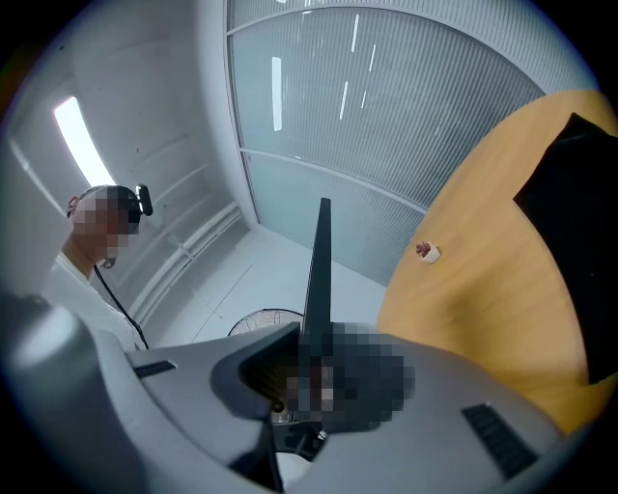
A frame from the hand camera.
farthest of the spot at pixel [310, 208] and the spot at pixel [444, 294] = the spot at pixel [310, 208]
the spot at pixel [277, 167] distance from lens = 1.26 meters
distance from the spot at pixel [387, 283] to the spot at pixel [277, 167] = 1.83 meters
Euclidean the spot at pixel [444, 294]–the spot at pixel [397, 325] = 0.23 meters
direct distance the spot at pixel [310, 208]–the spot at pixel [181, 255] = 1.71 meters
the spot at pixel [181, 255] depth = 1.48 meters
